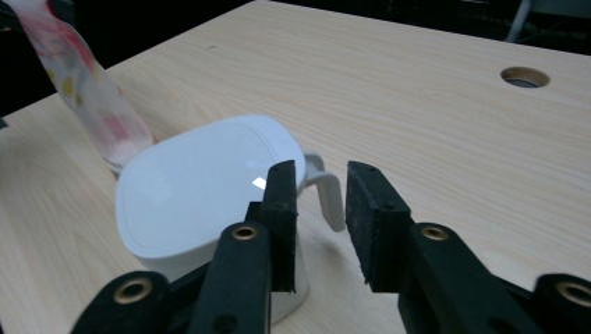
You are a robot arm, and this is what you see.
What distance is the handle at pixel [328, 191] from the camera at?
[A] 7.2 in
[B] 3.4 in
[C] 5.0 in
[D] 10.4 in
A
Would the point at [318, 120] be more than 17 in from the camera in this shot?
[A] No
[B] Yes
A
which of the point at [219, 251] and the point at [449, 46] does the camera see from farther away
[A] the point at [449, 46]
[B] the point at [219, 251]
A
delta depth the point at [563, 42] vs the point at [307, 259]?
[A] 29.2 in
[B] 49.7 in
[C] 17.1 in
B
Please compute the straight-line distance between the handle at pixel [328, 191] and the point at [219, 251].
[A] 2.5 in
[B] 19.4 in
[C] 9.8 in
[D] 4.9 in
D
